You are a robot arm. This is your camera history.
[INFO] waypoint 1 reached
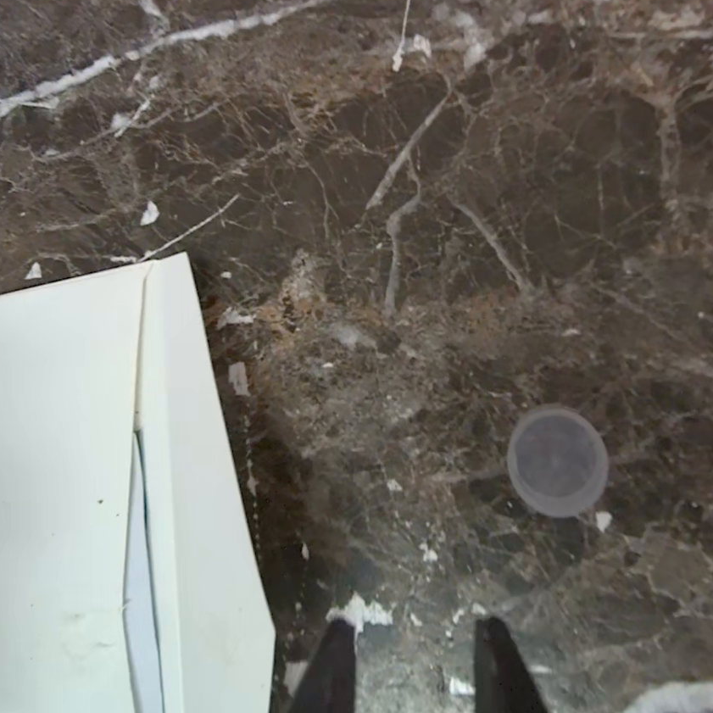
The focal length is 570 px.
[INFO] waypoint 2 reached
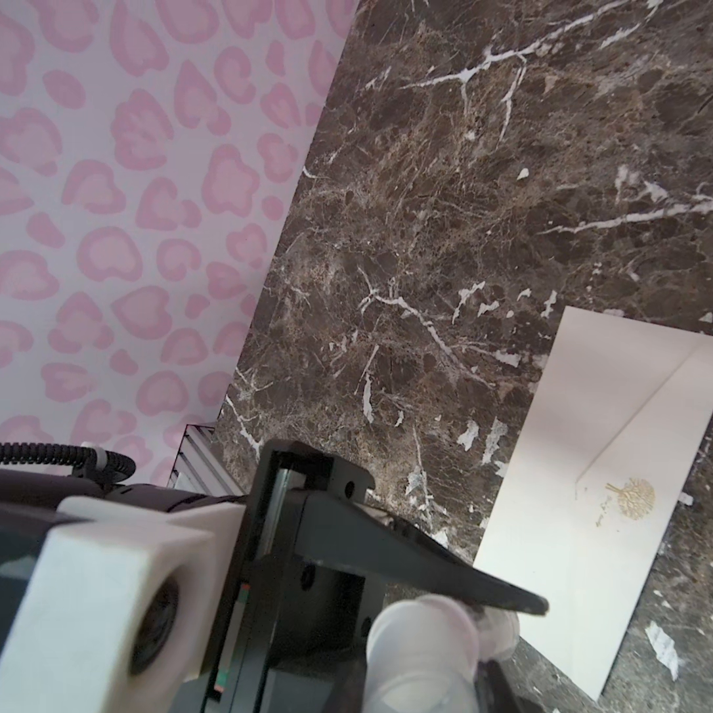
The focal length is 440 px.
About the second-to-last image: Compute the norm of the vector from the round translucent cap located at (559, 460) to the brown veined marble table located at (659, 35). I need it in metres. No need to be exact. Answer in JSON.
{"answer_m": 0.13}
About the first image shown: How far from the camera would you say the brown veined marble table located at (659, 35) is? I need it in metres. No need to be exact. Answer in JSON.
{"answer_m": 0.18}
